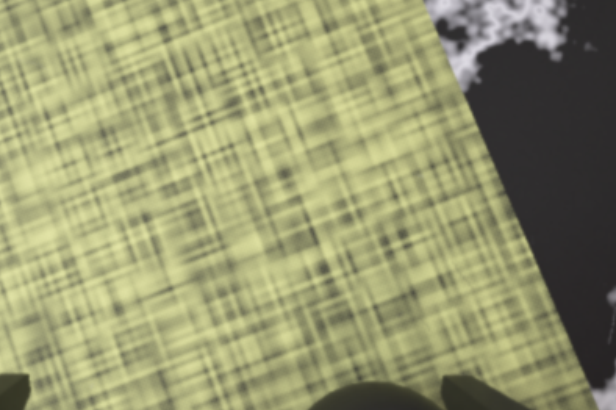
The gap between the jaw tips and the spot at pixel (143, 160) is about 0.112 metres.
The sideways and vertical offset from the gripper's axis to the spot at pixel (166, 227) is 0.025 metres to the left and 0.011 metres up.
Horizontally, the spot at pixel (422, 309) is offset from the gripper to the right.
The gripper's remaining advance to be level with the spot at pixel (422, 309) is 0.074 metres.
